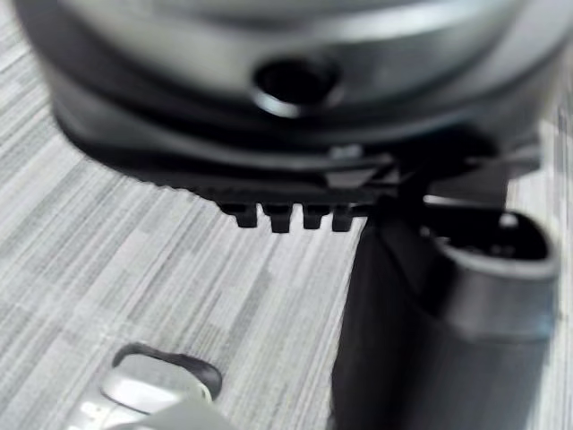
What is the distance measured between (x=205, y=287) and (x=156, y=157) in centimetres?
54.6

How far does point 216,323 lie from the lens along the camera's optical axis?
54.3 centimetres

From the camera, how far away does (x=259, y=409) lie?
529 mm

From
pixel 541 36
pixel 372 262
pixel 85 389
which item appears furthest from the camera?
pixel 85 389

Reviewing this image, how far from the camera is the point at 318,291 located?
0.609m

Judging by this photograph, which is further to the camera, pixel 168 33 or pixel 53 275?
pixel 53 275

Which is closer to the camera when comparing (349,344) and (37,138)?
(349,344)

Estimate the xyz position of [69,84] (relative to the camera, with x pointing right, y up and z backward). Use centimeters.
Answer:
(-4.8, 3.1, -5.5)

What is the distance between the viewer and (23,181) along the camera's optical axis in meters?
0.508

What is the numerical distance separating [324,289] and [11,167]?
2.248ft

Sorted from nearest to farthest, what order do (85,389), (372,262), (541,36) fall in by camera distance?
(372,262) → (541,36) → (85,389)

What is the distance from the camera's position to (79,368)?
1.550 ft

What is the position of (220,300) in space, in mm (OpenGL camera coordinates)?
(-162, -143, -554)

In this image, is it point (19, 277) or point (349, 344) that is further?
point (19, 277)

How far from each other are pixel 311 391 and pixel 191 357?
0.254 m

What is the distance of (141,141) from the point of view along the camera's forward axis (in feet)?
0.150

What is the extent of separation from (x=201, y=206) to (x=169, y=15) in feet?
1.849

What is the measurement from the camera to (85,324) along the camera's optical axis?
0.489 meters

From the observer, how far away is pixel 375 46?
1.58 inches

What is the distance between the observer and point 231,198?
0.065m

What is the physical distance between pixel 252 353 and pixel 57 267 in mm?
405

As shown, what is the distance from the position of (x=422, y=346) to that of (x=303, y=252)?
0.578 meters

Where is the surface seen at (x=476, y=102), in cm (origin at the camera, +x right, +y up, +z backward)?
(3.5, 2.5, -5.2)
